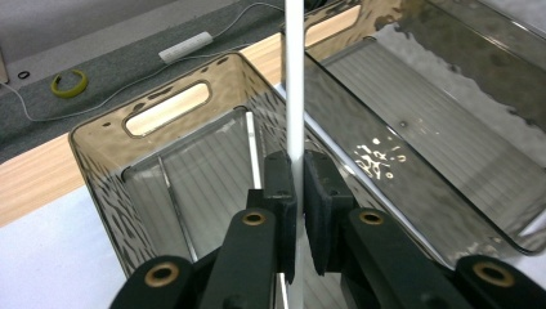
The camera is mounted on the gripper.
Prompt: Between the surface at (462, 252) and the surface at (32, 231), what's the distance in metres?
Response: 0.364m

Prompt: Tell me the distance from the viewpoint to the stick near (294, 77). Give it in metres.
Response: 0.087m

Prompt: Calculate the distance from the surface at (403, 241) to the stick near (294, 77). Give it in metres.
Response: 0.055m

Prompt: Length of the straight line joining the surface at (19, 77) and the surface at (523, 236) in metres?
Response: 1.782m

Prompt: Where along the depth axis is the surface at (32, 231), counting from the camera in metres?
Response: 0.252m

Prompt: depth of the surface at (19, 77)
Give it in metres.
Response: 1.279m

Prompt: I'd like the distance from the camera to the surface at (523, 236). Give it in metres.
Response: 0.242m

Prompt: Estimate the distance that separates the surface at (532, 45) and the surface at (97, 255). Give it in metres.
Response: 0.441m

